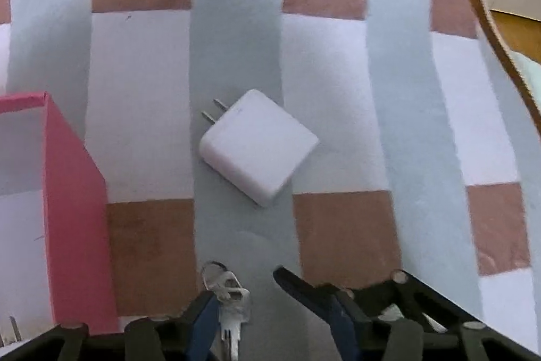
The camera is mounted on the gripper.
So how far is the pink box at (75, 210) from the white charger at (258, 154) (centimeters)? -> 11.2
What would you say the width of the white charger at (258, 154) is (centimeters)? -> 5.7
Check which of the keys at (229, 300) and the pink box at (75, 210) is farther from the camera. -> keys
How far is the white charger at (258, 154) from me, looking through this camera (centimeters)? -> 23.3
